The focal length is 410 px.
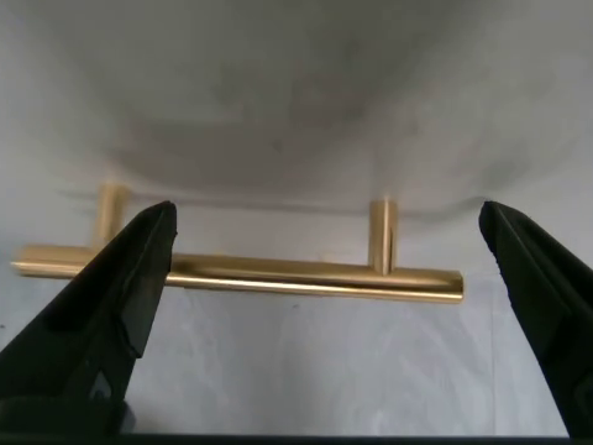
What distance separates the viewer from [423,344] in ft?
1.799

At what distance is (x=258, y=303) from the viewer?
1.833ft

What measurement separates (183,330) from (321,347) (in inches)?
7.52

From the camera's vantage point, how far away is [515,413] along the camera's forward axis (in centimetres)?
52.9

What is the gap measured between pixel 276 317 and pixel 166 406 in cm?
18.6

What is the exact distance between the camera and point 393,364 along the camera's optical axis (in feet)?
1.781

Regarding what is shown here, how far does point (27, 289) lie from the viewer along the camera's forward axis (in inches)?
22.18

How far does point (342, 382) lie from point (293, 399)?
2.74 inches

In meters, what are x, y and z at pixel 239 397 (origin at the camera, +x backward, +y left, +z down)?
(-0.535, 0.077, 0.233)

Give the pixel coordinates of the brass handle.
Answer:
(241,275)

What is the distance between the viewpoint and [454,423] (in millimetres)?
527

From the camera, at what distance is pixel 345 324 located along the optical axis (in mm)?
554

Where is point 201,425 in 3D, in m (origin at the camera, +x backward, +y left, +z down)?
(-0.526, 0.124, 0.266)

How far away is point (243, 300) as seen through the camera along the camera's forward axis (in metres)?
0.560

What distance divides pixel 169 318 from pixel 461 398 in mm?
409
